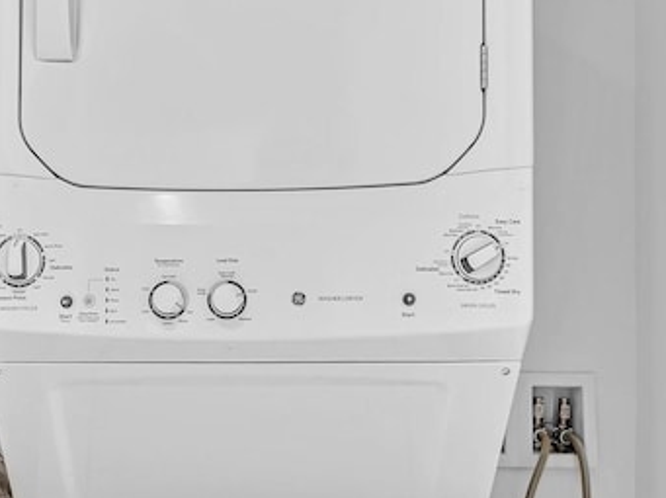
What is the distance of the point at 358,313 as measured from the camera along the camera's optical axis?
1232 millimetres

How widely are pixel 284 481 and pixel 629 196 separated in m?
0.65

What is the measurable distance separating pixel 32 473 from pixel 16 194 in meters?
0.33

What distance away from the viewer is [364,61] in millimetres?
1245

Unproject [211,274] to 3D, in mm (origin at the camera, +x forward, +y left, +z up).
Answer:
(1228, 133, -28)

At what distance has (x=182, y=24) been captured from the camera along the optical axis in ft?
4.05

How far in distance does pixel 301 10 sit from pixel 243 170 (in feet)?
0.61

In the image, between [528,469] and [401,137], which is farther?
[528,469]

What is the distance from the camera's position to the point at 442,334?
1233 millimetres

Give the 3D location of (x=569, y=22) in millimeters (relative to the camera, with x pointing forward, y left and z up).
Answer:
(1617, -323, 310)

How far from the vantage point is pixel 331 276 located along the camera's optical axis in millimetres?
1236

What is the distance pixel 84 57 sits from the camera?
1219mm

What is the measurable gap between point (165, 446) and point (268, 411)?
126 millimetres

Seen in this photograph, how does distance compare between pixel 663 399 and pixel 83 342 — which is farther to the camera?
pixel 663 399

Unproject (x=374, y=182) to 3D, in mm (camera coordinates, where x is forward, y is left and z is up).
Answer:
(1239, -44, 71)

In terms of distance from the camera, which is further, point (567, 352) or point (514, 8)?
point (567, 352)

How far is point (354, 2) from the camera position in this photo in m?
1.25

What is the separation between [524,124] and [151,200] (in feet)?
1.35

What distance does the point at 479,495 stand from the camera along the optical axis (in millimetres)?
1308

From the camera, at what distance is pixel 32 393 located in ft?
4.05

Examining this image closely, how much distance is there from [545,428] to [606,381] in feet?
0.35
